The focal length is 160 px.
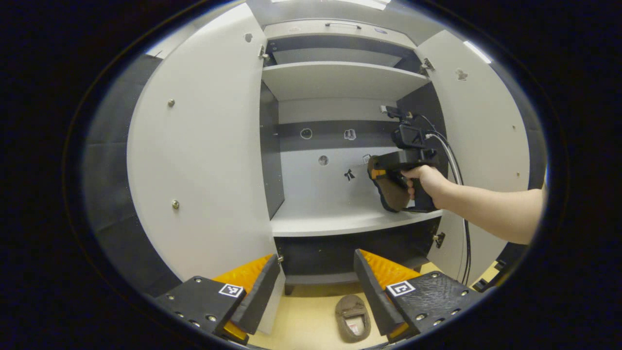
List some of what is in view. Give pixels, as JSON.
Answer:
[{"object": "tan floor", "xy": [306, 325]}]

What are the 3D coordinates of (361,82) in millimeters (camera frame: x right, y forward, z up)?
(164, 415, 359)

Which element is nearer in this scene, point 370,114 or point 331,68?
point 331,68

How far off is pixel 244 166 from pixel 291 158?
34.9 centimetres

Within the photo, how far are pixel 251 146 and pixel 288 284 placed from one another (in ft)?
1.35

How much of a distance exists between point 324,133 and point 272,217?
38.6 centimetres

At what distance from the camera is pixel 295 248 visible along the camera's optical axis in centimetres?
48.9

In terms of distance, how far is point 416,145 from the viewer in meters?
0.26

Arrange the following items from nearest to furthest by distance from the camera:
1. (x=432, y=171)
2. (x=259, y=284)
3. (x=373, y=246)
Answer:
(x=259, y=284), (x=432, y=171), (x=373, y=246)

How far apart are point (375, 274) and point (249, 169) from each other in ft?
0.82

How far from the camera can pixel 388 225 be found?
11.72 inches

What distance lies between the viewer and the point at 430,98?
0.33 m

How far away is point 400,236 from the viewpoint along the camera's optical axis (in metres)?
0.48

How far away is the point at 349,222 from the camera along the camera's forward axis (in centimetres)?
33.3

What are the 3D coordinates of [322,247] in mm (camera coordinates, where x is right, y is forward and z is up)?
(36, 487, -278)

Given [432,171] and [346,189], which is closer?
[432,171]

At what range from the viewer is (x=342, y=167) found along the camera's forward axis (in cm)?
58.7

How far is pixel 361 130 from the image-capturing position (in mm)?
562
